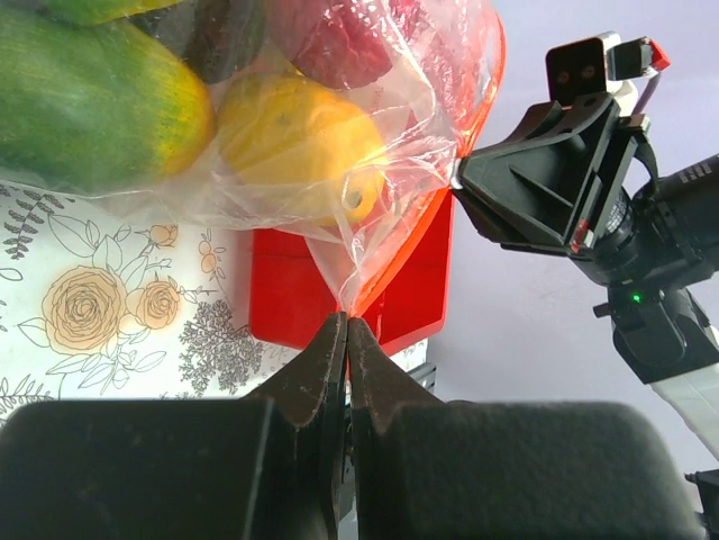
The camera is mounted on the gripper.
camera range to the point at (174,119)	5.9 in.
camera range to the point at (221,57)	6.1 in.
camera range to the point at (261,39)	6.0 in.
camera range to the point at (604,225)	10.3 in.
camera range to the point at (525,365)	29.9 in.
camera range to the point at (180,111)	5.9 in.
